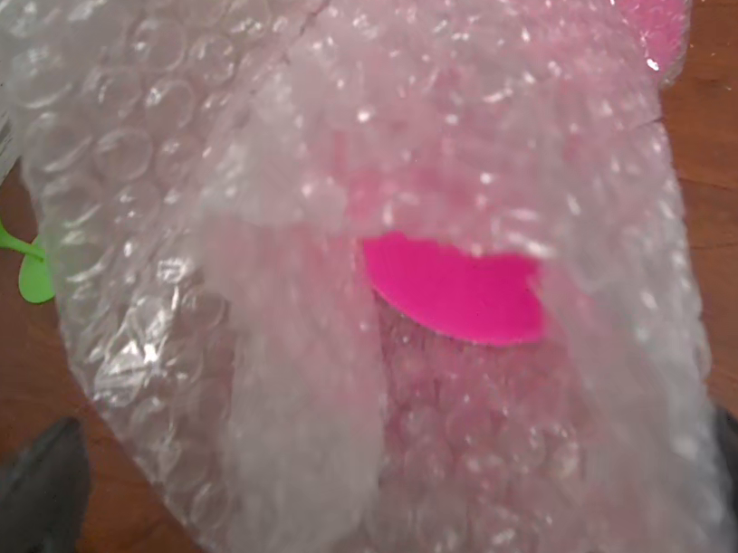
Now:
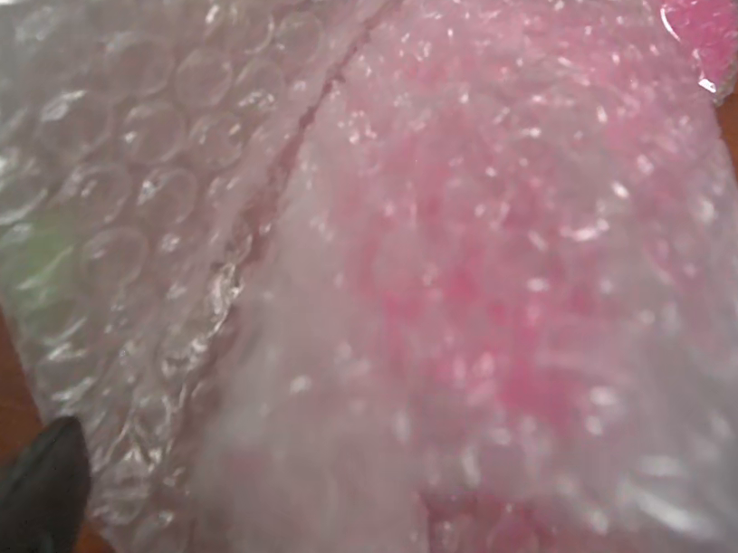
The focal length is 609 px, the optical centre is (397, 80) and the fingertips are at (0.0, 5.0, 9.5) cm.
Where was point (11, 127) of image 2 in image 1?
[45, 23]
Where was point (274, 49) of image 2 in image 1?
out of view
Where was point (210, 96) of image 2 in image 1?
[208, 18]
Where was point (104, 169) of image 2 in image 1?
[118, 71]
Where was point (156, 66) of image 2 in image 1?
out of view
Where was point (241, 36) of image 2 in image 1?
out of view
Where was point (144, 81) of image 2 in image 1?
out of view
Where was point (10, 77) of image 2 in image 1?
out of view
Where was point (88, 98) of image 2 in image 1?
[108, 6]
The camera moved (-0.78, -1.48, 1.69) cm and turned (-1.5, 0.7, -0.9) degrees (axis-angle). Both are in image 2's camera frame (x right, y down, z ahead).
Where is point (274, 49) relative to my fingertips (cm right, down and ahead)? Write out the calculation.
Match in image 1: out of view, so can't triangulate
Estimated depth ≈ 9.5 cm
Right of the camera = (x − centre x) × depth / focal length = (274 − 397) × 9.5 / 609 = -1.9 cm
Down from the camera = (y − centre y) × depth / focal length = (49 − 80) × 9.5 / 609 = -0.5 cm
Offset = (right, down, depth) − fingertips = (-1.9, -0.5, 9.5) − (0.0, 5.0, 9.5) = (-1.9, -5.5, 0.0) cm
Between the fingers? no
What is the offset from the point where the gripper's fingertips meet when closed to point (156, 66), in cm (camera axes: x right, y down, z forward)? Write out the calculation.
Match in image 1: out of view, so can't triangulate
Estimated depth ≈ 8.8 cm
Right of the camera = (x − centre x) × depth / focal length = (156 − 397) × 8.8 / 609 = -3.5 cm
Down from the camera = (y − centre y) × depth / focal length = (66 − 80) × 8.8 / 609 = -0.2 cm
Offset = (right, down, depth) − fingertips = (-3.5, -0.2, 8.8) − (0.0, 5.0, 9.5) = (-3.5, -5.2, -0.7) cm
Between the fingers? no
